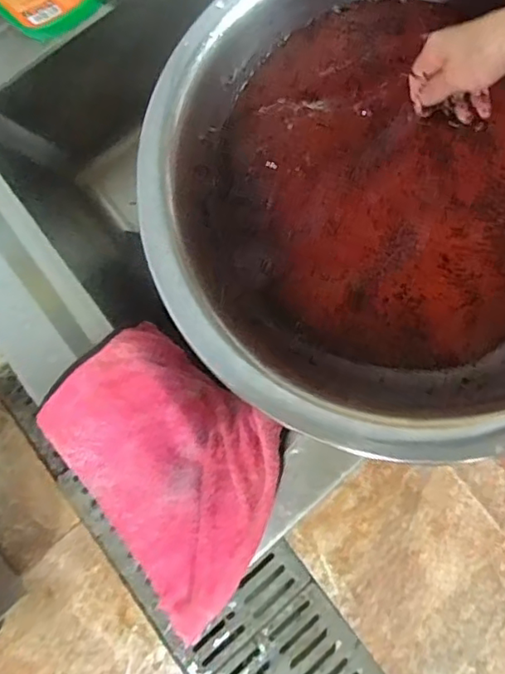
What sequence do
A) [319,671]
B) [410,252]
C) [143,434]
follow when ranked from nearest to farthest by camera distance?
[410,252]
[143,434]
[319,671]

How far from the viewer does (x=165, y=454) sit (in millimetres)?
554

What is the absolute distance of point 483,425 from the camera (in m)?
0.370

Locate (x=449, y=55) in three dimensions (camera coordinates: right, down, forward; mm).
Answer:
(152, -216, 378)

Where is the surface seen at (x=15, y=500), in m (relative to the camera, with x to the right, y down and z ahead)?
(-0.499, 0.307, 1.468)

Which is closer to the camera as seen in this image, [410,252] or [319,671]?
[410,252]

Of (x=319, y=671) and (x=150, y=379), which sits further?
(x=319, y=671)

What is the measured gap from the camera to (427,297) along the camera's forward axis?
0.478 meters

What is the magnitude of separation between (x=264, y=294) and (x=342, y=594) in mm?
1077

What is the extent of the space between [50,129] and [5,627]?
1148 mm

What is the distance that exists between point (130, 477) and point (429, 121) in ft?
1.328

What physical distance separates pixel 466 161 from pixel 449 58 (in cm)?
10.7

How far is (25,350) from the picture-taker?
575mm

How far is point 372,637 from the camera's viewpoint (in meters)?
1.376

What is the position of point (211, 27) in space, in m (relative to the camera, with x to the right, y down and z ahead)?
(-0.035, -0.258, 0.426)

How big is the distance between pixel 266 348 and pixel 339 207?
0.135 m

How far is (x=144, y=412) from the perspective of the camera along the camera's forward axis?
0.558 m

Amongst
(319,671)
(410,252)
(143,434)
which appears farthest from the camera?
(319,671)

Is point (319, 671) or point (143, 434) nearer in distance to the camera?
point (143, 434)

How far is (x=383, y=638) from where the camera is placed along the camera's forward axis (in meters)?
1.375

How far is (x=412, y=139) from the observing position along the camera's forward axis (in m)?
0.463

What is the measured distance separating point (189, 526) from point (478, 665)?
3.610ft

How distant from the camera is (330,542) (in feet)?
4.591
